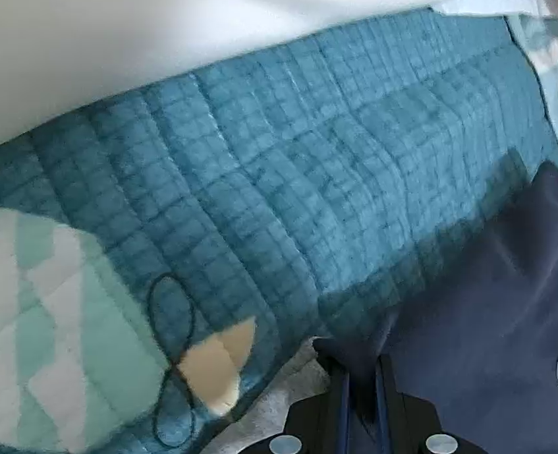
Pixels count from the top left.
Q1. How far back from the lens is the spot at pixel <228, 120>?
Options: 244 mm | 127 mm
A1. 127 mm

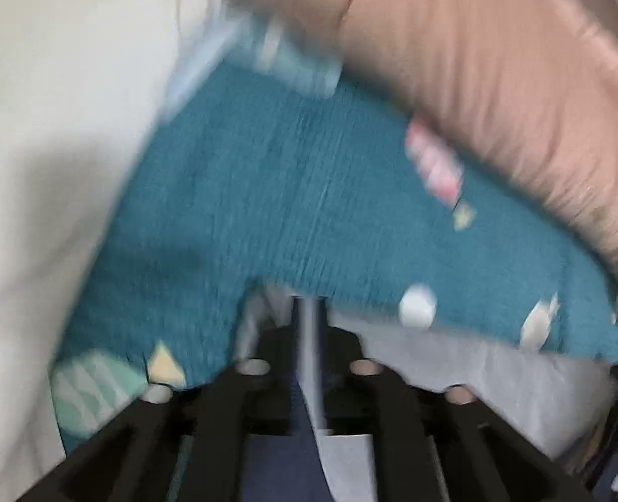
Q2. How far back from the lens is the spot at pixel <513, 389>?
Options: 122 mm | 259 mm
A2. 259 mm

